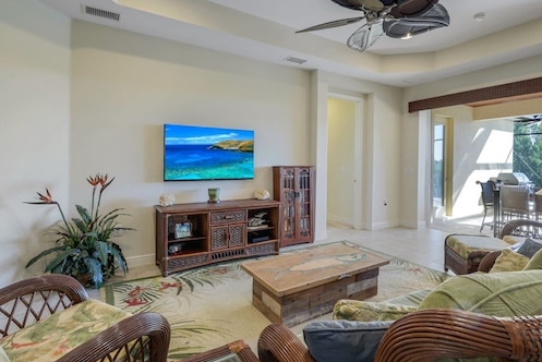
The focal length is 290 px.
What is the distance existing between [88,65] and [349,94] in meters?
3.90

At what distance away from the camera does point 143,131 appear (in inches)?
137

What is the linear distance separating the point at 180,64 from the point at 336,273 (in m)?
3.07

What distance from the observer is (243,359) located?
1.09 metres

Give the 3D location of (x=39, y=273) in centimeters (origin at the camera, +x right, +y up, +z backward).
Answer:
(-224, -89, -297)

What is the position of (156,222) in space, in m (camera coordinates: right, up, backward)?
(-1.36, -0.50, -3.55)

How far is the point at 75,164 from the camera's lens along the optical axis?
317 centimetres

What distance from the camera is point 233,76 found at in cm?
397

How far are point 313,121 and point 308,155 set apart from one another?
55cm

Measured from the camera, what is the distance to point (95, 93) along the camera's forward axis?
3209 mm

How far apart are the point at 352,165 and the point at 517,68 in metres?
2.88

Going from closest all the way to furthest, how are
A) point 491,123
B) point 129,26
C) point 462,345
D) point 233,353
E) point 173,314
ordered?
point 462,345 → point 233,353 → point 173,314 → point 129,26 → point 491,123

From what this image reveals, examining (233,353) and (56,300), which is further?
(56,300)

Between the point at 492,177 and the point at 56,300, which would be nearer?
the point at 56,300

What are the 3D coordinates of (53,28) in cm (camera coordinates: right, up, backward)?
(-212, 150, -288)

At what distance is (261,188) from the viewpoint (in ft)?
14.0

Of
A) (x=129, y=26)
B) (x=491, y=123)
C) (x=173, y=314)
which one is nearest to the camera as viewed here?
(x=173, y=314)

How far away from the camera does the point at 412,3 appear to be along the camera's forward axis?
210 cm

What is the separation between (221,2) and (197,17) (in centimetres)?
33

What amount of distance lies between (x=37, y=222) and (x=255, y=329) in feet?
7.68

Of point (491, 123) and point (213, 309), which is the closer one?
point (213, 309)

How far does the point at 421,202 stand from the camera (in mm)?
5350

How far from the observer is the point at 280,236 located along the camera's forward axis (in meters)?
4.07
